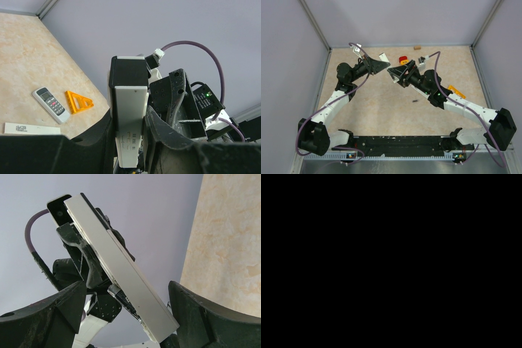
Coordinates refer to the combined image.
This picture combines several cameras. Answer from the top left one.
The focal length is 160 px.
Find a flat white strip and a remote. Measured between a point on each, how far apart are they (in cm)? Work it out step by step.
Flat white strip: at (31, 128), depth ~ 42.7 cm
Remote: at (130, 99), depth ~ 9.7 cm
Difference in the image plane ~ 28.8 cm
Depth difference = 42.7 - 9.7 = 33.0 cm
Total distance = sqrt(difference in the image plane**2 + depth difference**2) = sqrt(28.8**2 + 33.0**2) = 43.8 cm
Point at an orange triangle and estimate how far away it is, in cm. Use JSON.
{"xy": [78, 101], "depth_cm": 64.3}
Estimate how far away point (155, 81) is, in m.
0.257
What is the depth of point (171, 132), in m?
0.093
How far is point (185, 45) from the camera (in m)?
0.742
